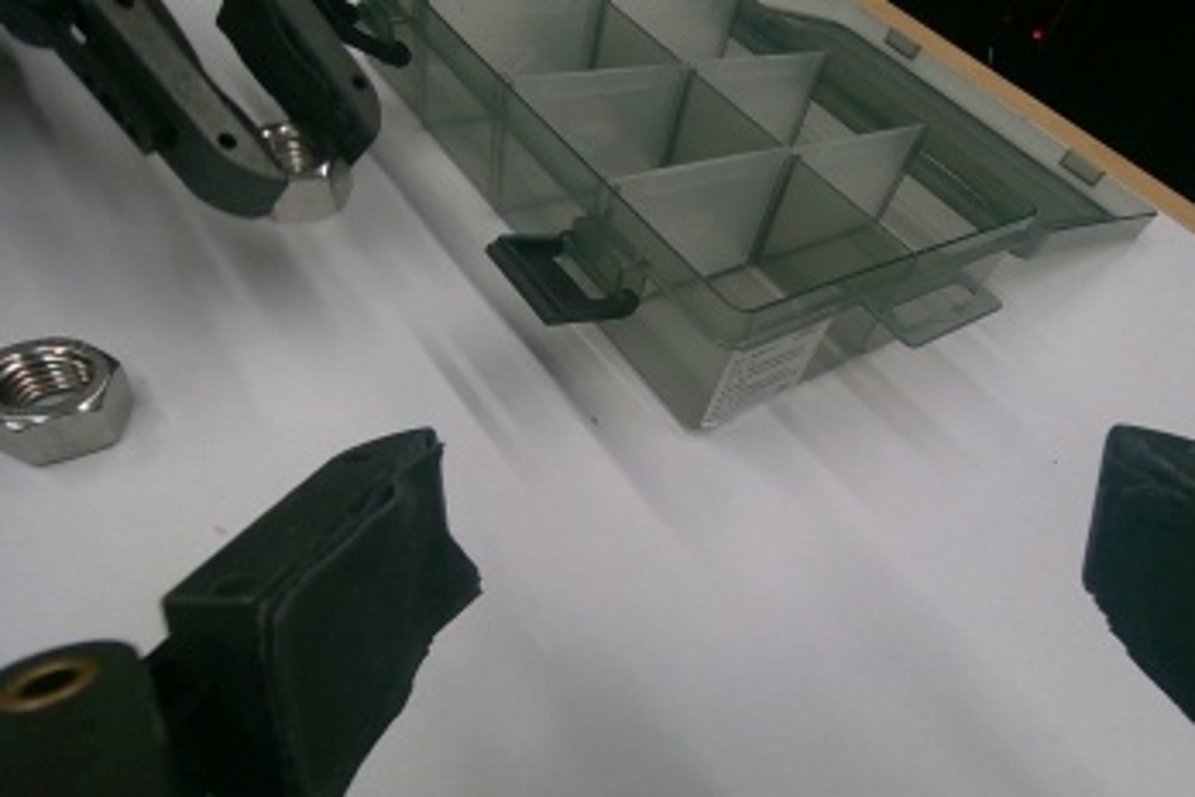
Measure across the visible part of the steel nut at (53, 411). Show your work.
Actual size: about 2.3 cm
Opposite edges: (53, 341), (53, 462)
Apparent size = 462 - 341 = 121 px
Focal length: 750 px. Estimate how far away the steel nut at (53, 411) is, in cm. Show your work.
Depth = focal length * actual size / apparent size = 750 * 2.3 / 121 = 14.3 cm
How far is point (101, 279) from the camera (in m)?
0.169
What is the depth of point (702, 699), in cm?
14.3
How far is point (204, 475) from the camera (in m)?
0.145
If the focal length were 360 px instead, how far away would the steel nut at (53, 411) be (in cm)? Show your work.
Depth = focal length * actual size / apparent size = 360 * 2.3 / 121 = 6.8 cm
